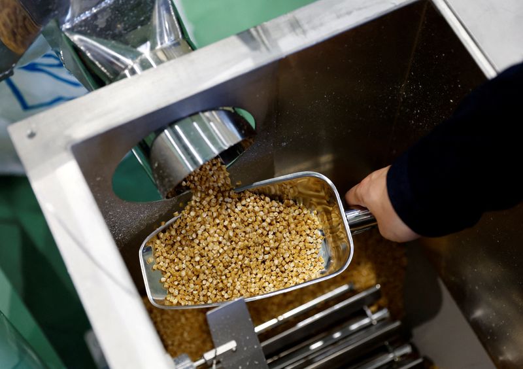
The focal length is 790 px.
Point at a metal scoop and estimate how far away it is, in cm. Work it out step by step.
Pixel: (303, 195)
Endpoints: (144, 277), (365, 209)
Apparent size = √((365 - 144)² + (277 - 209)²) = 231 px
Physical size ≈ 25.0 cm
Distance from the camera = focal length × physical size / apparent size = 790 × 25.0 / 231 = 85.5 cm
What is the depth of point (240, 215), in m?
0.86
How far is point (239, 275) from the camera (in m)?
0.87
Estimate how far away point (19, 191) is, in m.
1.01
